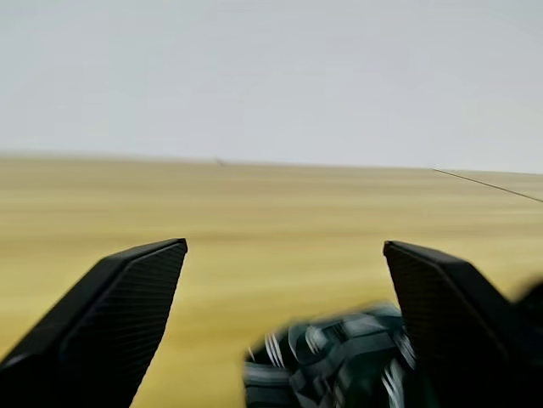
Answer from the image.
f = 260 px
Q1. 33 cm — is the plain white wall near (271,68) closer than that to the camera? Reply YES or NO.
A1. NO.

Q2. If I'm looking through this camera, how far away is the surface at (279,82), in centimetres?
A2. Around 61.3 cm.

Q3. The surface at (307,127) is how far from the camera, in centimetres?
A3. Around 67.9 cm.

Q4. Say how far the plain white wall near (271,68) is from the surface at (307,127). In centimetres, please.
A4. Around 16.3 cm.

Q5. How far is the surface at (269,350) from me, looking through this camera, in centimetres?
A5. Around 19.7 cm.

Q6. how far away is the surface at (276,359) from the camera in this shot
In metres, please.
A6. Around 0.190 m.

